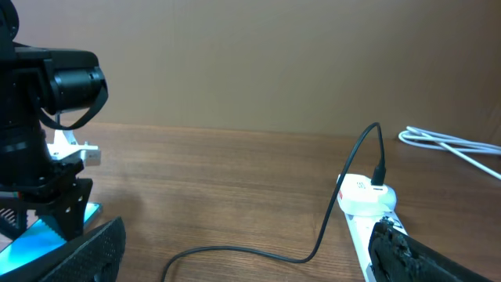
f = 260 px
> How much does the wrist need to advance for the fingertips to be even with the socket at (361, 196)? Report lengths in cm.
19.7
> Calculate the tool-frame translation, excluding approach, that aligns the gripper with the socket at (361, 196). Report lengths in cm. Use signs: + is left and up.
(-14.5, -13.1)
